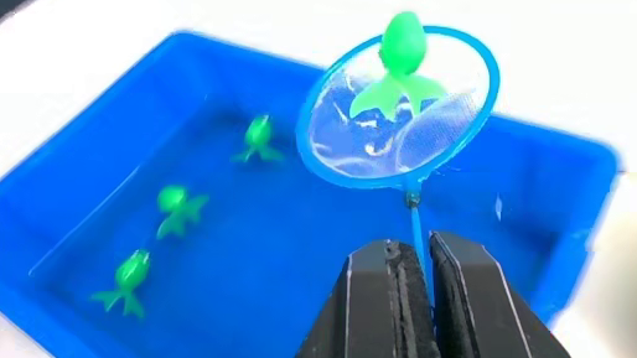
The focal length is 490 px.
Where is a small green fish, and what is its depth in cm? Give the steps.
Location: (260, 131)
Opposite edges: (257, 118), (258, 154)
Apparent size = √((258 - 257)² + (154 - 118)²) = 36 px
Physical size ≈ 2.5 cm
Distance = focal length × physical size / apparent size = 490 × 2.5 / 36 = 34.0 cm
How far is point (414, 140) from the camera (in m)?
0.164
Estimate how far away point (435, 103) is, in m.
0.168
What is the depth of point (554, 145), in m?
0.217
